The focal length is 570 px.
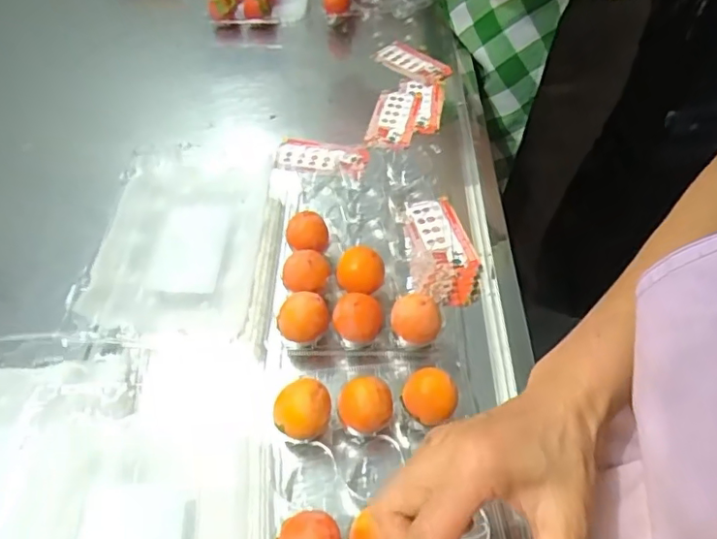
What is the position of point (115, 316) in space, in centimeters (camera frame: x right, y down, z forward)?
(-19.5, 3.8, 45.6)

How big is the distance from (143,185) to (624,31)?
1.885 feet

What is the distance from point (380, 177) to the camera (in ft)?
1.855

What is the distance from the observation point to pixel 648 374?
0.230 meters

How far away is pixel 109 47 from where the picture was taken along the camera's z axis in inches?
26.50

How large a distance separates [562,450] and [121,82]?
2.042 feet

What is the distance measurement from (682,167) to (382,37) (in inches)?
25.19

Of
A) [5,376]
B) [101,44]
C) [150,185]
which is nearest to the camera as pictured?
[5,376]

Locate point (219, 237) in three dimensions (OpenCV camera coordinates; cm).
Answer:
(-13.0, -3.0, 53.0)

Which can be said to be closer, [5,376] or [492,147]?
[5,376]

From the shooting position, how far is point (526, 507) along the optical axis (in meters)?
0.255

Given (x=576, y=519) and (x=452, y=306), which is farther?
(x=452, y=306)

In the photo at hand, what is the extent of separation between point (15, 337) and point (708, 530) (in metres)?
0.466

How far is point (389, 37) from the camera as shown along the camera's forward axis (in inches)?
31.62

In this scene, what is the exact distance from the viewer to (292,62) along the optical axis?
77.7cm

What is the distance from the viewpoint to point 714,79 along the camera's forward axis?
0.827 m

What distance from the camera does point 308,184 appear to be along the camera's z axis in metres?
0.576

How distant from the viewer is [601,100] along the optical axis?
74.1 cm

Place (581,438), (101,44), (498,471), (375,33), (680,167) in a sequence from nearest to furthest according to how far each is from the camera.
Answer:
(498,471), (581,438), (101,44), (375,33), (680,167)

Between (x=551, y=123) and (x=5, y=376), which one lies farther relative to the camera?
(x=551, y=123)

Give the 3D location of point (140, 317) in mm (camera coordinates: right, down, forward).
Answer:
(-178, 39, 462)

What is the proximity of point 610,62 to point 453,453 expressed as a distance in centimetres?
61.8

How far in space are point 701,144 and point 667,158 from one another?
5.9cm
